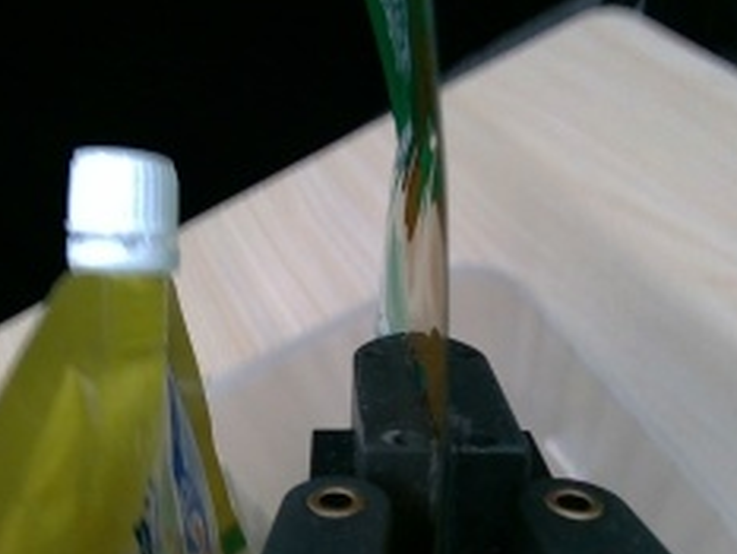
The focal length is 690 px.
Input: What's the depth to the white cap @ (121,207) in centimetres? Leave out the unit.
Output: 12.4
Input: How wide is the white cap @ (121,207), so I know how far to open the claw in centimetres? Leave out the unit.
Output: 2.0
Input: The yellow pouch @ (90,435) is how far from the camera in centimetres? Leave out the unit.
Output: 10.6
